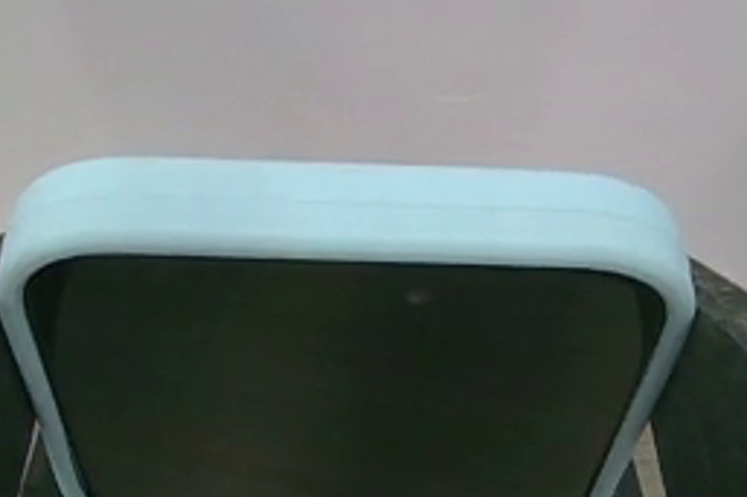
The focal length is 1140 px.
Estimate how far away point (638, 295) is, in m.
0.118
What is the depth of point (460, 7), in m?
0.320
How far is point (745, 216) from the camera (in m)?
0.420
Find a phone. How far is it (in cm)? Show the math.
Location: (347, 396)
Endpoints: (43, 420), (636, 439)
Apparent size = √((636 - 43)² + (439 - 420)²) = 593 px
Physical size ≈ 7.2 cm
Depth = focal length · physical size / apparent size = 1140 · 7.2 / 593 = 13.8 cm
